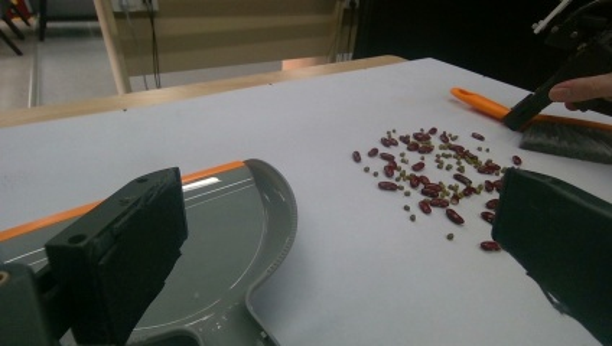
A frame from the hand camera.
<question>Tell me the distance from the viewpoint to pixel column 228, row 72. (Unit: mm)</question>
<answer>1588 mm.</answer>
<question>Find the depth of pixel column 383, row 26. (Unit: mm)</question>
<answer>1368 mm.</answer>
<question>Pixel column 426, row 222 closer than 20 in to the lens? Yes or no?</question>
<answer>Yes.</answer>
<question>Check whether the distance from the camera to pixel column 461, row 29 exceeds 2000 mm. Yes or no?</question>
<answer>No.</answer>
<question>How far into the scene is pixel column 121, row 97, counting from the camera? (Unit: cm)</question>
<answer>44 cm.</answer>
